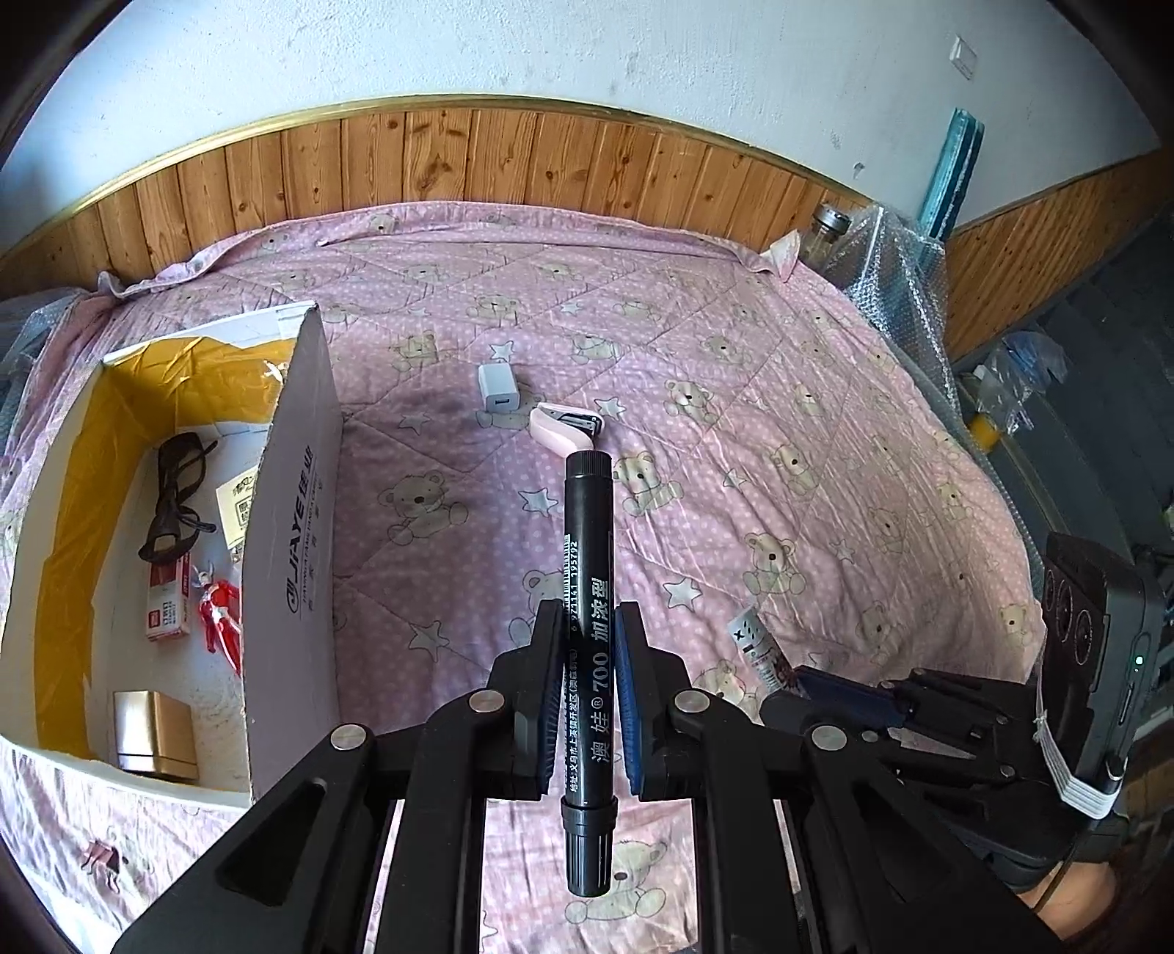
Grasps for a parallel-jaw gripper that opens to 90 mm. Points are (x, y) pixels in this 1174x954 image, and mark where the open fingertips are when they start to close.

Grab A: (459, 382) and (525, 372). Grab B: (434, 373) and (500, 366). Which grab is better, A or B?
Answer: A

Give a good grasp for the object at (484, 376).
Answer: [[469, 393], [524, 386]]

